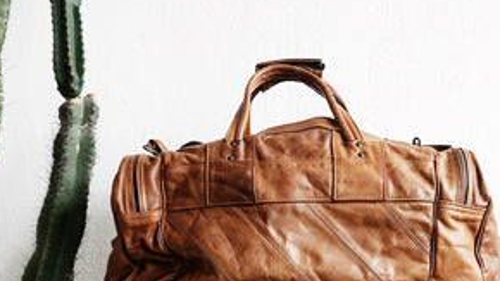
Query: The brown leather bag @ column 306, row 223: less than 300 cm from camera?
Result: yes
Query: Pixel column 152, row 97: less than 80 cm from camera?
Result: no
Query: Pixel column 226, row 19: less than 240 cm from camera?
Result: yes
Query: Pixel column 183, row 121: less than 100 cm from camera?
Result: no
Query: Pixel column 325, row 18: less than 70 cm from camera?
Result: no
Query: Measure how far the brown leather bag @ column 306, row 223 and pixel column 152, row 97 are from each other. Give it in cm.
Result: Somewhere around 53.5 cm.
